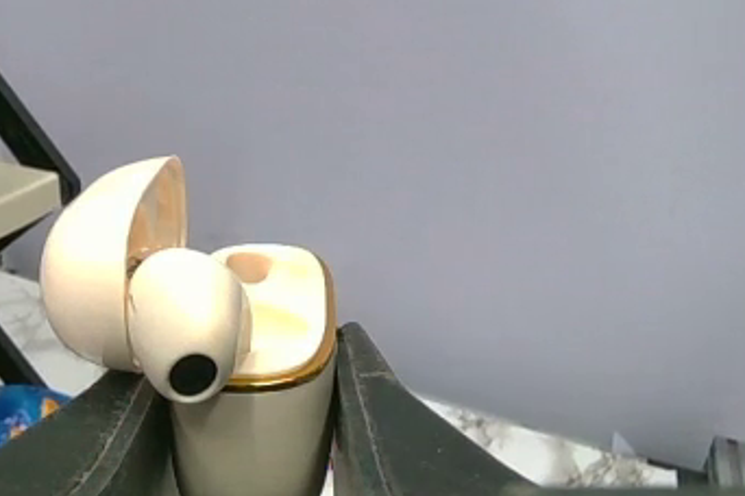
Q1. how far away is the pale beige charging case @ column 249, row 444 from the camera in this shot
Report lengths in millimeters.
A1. About 106 millimeters.

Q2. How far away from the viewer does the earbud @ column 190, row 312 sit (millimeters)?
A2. About 97 millimeters.

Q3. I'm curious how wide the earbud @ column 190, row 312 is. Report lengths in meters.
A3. About 0.014 meters.

